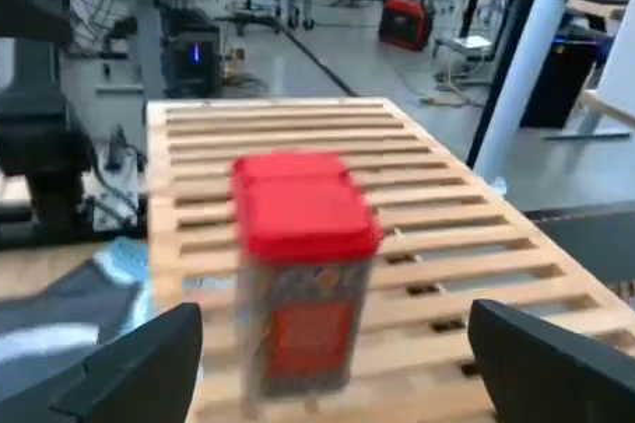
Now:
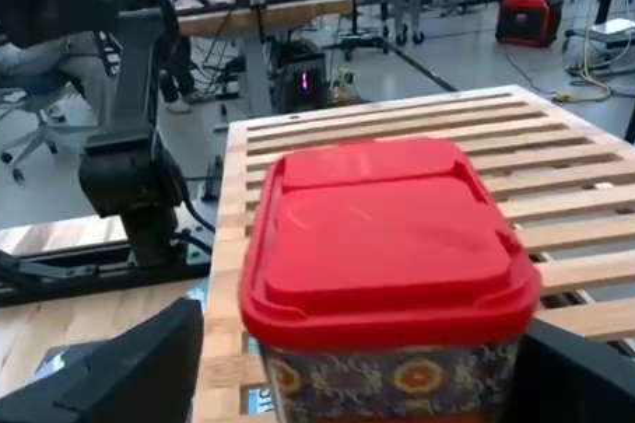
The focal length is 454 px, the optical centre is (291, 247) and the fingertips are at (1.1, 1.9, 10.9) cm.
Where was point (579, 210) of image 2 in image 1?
[419, 201]
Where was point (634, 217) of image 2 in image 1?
[449, 209]
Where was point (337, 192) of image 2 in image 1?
[279, 186]
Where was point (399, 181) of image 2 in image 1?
[311, 180]
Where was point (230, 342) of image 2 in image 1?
[173, 285]
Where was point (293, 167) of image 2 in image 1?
[250, 167]
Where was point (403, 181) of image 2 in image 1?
[314, 180]
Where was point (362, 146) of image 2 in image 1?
[288, 156]
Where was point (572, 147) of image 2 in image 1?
[419, 155]
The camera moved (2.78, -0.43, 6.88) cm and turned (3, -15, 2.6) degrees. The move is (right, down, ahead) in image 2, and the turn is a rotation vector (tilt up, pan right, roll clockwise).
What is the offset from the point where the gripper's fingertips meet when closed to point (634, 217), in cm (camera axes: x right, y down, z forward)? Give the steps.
Match in image 1: (449, 209)
Lens distortion: small, but there's too little parallax to triangulate reliably
Estimated depth ≈ 21.0 cm
Right of the camera = (x - centre x) · depth / focal length = (634 - 291) · 21.0 / 454 = 15.9 cm
Down from the camera = (y - centre y) · depth / focal length = (217 - 247) · 21.0 / 454 = -1.4 cm
Offset = (right, down, depth) - fingertips = (15.9, -1.4, 21.0) - (1.1, 1.9, 10.9) = (14.8, -3.3, 10.1) cm
Between the fingers? no
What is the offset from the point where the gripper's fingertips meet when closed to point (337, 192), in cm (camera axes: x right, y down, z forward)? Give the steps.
Match in image 1: (279, 186)
Lens distortion: small
With the camera's turn undone = (279, 186) rotated by (-3, 15, -2.6) degrees = (397, 207)
Parallax in x = 397 - 337 = 60 px
Pixels from centre = 397 - 291 = 106 px
Depth = (focal length · move right - pixels from centre · move ahead) / parallax = (454 · 2.78 - 106 · 6.88) / 60 = (1262.12 - 729.28) / 60 = 532.84 / 60 = 8.9 cm
Right of the camera = (x - centre x) · depth / focal length = (337 - 291) · 8.9 / 454 = 0.9 cm
Down from the camera = (y - centre y) · depth / focal length = (192 - 247) · 8.9 / 454 = -1.1 cm
Offset = (right, down, depth) - fingertips = (0.9, -1.1, 8.9) - (1.1, 1.9, 10.9) = (-0.2, -3.0, -2.0) cm
Between the fingers? no
